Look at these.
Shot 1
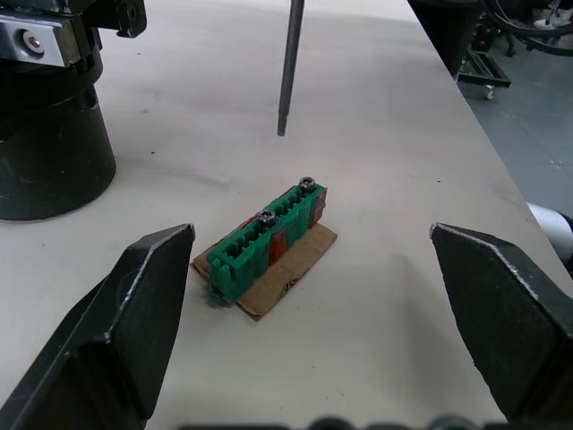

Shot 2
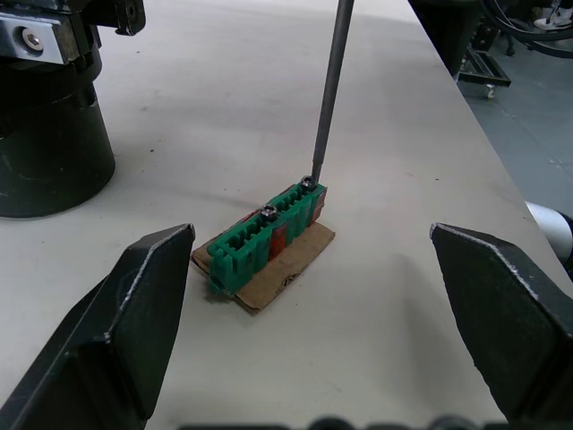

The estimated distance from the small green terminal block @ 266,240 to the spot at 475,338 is 6 centimetres.
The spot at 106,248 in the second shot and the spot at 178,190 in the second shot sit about 3 centimetres from each other.
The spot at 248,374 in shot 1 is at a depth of 9 centimetres.
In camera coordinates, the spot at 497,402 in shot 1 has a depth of 7 centimetres.
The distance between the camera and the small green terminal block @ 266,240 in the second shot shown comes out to 10 centimetres.
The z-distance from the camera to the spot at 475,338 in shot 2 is 8 centimetres.
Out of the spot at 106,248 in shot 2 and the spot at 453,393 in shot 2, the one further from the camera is the spot at 106,248 in shot 2.
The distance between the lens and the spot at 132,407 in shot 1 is 6 centimetres.
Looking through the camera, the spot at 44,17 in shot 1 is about 8 centimetres away.
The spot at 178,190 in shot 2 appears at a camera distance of 13 centimetres.
